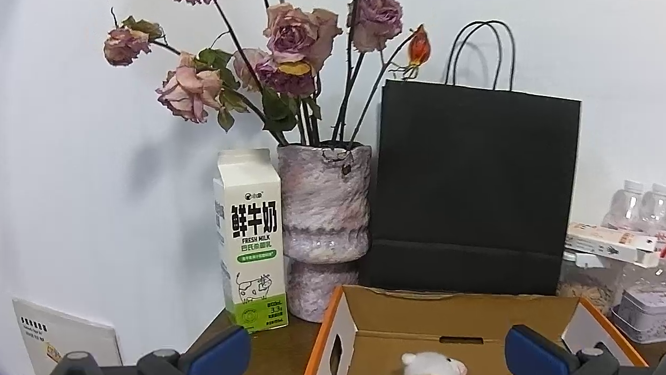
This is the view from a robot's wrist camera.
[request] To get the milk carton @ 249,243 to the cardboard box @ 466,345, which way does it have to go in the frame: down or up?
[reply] down
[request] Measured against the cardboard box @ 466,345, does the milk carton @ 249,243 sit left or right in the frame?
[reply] left
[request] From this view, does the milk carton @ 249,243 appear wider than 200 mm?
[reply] nope
